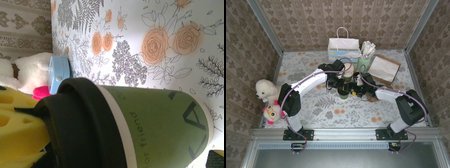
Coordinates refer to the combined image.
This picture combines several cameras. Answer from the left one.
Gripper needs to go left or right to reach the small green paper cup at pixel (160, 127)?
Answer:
Right.
